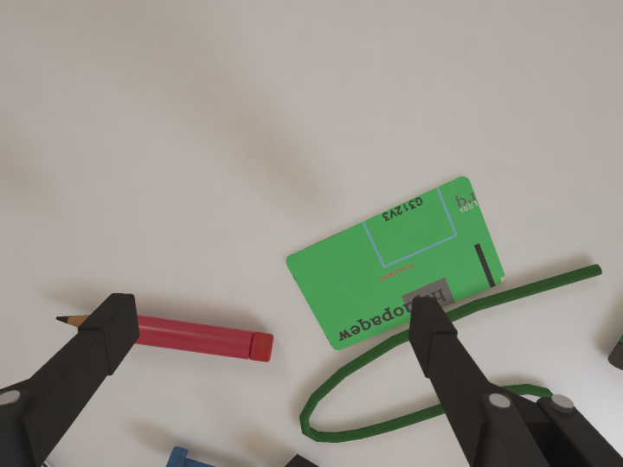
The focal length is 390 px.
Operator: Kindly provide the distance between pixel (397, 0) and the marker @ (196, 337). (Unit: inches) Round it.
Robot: Just about 6 inches.
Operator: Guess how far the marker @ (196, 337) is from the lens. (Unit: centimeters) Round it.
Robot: Maybe 18 centimeters.
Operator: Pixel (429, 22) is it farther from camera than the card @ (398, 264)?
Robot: Nope.
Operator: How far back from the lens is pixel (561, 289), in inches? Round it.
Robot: That's 7 inches.
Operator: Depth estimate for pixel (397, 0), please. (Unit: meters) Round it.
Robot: The depth is 0.14 meters.
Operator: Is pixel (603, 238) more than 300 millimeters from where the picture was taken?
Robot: Nope.
